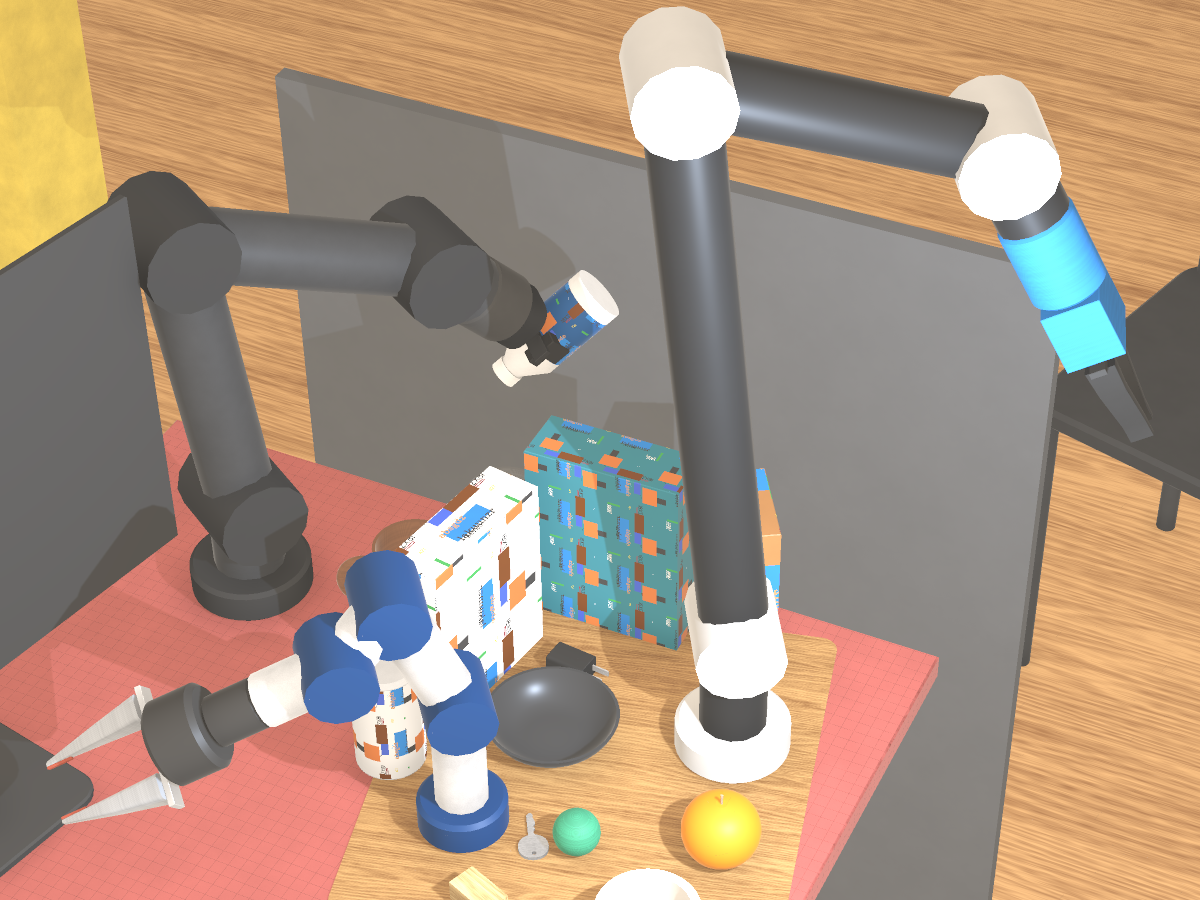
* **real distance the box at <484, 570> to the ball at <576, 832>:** 0.26 m.
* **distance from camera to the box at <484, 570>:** 2.38 m.
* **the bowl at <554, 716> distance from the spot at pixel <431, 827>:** 0.19 m.
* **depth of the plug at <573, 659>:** 2.47 m.
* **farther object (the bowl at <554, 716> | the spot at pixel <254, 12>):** The spot at pixel <254, 12>.
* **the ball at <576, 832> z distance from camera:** 2.28 m.
